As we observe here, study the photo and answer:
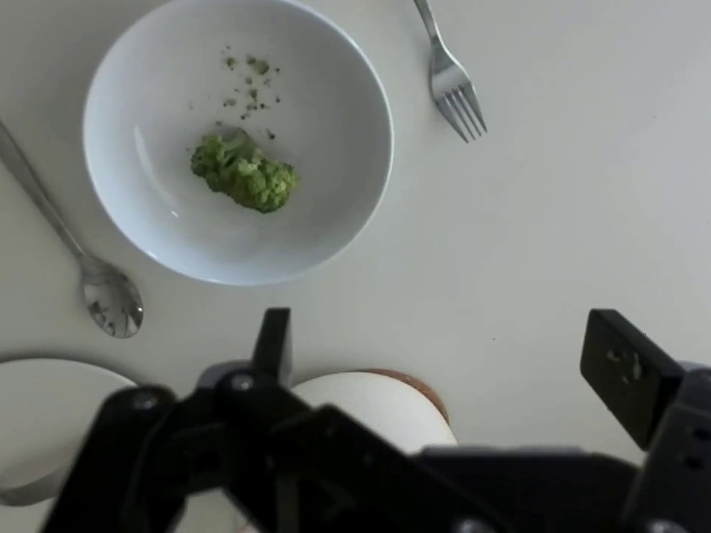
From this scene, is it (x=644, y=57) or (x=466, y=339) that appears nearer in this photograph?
(x=644, y=57)

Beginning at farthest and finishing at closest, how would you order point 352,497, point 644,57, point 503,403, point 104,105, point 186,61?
point 503,403 → point 644,57 → point 186,61 → point 104,105 → point 352,497

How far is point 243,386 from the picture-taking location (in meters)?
0.11

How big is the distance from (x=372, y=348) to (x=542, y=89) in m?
0.25

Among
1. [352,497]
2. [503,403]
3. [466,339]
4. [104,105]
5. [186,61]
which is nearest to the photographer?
[352,497]

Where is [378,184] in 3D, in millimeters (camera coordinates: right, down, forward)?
(15, -54, 358)

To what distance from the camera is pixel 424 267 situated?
17.87 inches

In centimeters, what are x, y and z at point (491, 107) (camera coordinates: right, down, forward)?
(9.7, -11.5, 39.6)

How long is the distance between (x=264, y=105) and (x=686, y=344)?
0.49m

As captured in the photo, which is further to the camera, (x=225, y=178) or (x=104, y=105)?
(x=225, y=178)

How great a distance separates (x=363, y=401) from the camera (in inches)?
16.46

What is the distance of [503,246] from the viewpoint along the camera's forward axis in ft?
1.51

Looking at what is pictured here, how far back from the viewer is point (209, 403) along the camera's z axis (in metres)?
0.11

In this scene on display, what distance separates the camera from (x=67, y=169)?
1.149 feet

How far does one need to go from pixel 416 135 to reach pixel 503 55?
0.08 m

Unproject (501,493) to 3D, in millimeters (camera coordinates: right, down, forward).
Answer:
(23, 36, 87)

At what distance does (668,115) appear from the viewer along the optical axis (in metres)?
0.43

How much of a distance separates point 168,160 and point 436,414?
287mm

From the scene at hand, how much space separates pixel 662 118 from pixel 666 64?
0.134ft

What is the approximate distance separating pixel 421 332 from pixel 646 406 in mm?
358

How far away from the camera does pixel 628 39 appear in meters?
0.39

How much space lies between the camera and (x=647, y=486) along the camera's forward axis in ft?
0.26

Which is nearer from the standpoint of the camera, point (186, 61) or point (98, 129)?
point (98, 129)
